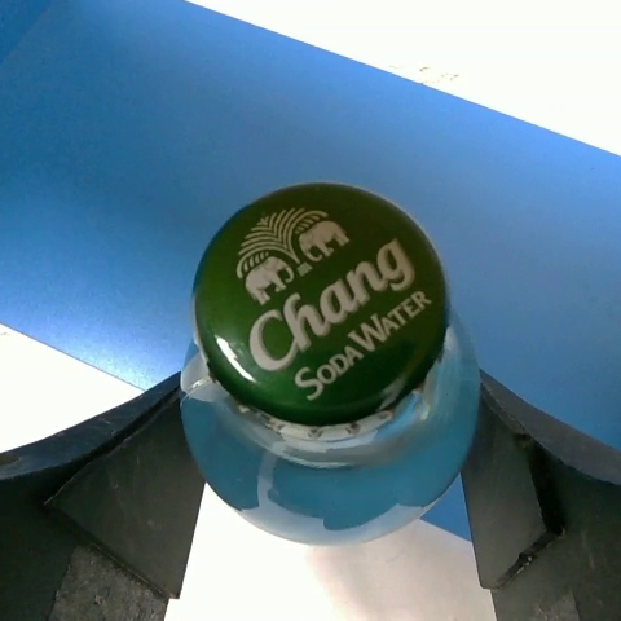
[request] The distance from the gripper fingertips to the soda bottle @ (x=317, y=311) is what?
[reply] 66 millimeters.
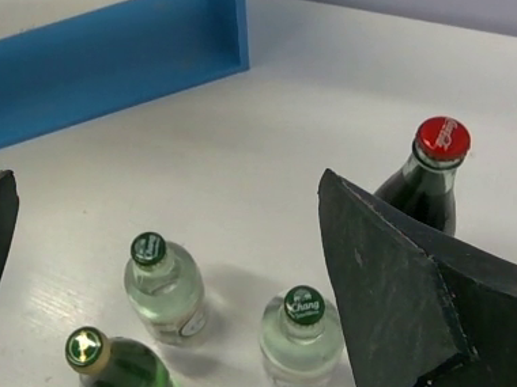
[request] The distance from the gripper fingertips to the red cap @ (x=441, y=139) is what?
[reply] 201 millimeters.
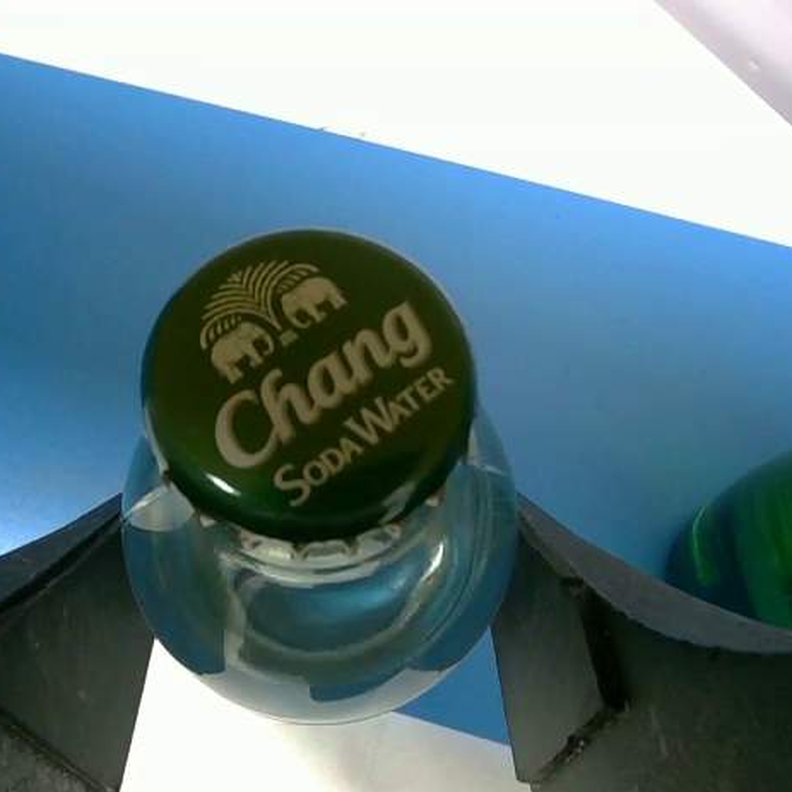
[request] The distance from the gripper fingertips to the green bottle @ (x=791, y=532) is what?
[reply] 108 millimeters.
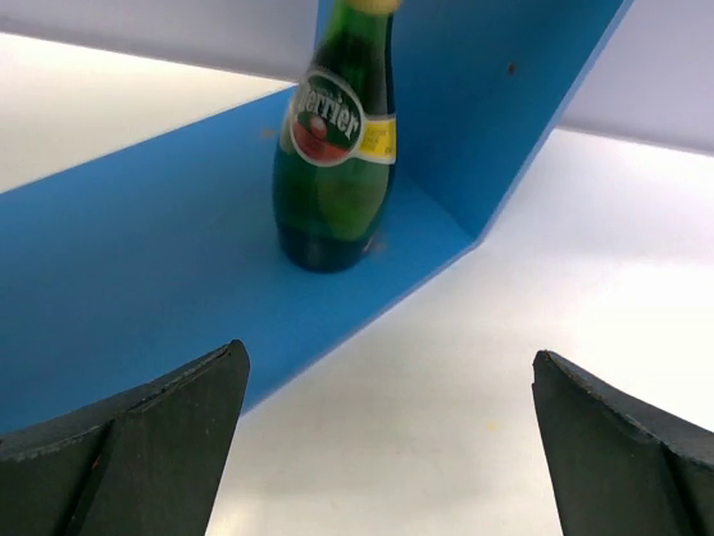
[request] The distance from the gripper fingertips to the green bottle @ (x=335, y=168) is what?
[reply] 138 millimeters.
